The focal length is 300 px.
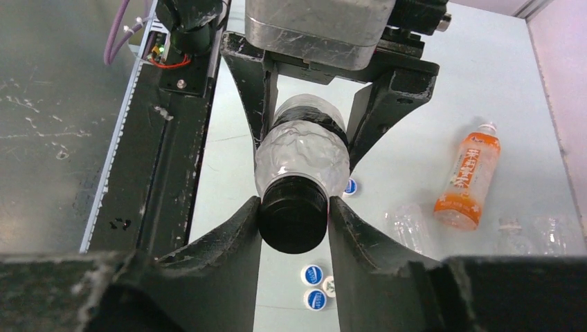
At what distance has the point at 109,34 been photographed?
0.457 m

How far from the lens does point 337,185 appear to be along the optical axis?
159 millimetres

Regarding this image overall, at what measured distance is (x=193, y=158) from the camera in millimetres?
459

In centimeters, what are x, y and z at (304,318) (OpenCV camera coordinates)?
(1.1, 21.4, 41.7)

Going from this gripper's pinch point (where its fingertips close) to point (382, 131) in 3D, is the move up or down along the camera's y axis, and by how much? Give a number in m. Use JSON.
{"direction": "up", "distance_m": 0.039}

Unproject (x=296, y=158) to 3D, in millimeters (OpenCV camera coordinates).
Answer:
(0, -4, 150)

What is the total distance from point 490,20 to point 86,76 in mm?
859

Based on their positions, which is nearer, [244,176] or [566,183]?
[244,176]

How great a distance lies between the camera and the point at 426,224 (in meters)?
0.499

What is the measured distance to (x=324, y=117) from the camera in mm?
186

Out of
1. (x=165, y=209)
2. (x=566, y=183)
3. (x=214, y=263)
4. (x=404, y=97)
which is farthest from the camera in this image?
(x=566, y=183)

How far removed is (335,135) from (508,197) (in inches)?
21.13

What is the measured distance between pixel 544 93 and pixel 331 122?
2.413 feet

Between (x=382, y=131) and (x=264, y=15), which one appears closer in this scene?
(x=264, y=15)

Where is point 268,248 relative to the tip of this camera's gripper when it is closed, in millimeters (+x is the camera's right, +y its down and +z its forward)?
(-39, 103, 290)

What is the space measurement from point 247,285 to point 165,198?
0.373m

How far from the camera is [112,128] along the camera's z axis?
1.471ft

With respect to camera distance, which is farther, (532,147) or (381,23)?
(532,147)

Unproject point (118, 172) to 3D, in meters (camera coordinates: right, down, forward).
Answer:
(-0.257, 0.009, 0.428)

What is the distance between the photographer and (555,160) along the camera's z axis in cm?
60.5

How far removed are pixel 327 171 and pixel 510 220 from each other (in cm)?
49.0

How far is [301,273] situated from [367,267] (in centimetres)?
39.0

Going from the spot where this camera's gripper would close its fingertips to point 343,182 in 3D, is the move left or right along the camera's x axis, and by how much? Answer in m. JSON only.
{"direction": "right", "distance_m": 0.027}

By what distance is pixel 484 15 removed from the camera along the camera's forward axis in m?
0.709

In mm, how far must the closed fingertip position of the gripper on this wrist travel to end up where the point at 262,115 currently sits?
63

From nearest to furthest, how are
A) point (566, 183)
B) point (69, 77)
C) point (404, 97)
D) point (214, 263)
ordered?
point (214, 263)
point (404, 97)
point (69, 77)
point (566, 183)

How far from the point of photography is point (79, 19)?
0.498m
